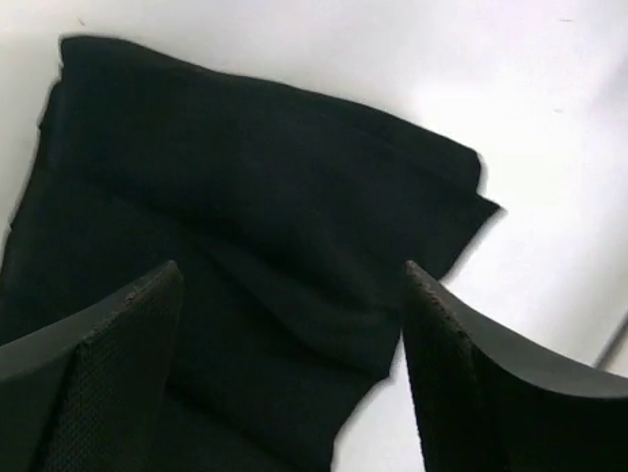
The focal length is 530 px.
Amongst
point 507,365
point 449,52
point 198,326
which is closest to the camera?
point 507,365

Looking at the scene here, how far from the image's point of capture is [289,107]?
0.276m

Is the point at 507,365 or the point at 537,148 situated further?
the point at 537,148

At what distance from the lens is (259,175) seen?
0.266 m

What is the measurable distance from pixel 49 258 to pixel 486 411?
21.7cm

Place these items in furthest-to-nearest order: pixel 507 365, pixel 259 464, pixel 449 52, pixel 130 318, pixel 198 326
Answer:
pixel 449 52 → pixel 259 464 → pixel 198 326 → pixel 130 318 → pixel 507 365

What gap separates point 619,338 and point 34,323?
0.461 meters

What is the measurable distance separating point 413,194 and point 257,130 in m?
0.098

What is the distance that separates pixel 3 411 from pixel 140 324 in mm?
50

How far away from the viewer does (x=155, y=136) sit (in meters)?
0.250

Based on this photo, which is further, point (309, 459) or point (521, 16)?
point (521, 16)

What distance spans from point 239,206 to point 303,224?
0.034 m

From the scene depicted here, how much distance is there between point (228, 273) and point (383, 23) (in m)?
0.184

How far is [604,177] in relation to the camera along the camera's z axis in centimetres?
44.4

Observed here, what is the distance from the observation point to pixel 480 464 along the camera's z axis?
81mm

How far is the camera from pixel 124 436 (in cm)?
10.7

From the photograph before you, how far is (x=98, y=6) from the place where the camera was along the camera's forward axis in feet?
0.825

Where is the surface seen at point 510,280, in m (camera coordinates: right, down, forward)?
(0.147, 0.033, 0.402)

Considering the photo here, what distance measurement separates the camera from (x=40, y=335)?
9.5 centimetres

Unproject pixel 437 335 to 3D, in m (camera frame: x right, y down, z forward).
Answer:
(0.024, 0.020, 0.106)

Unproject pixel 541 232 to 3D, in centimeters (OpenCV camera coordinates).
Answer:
(17.6, -0.3, 41.3)

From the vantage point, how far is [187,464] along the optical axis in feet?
0.888

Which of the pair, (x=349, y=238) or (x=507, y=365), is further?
(x=349, y=238)
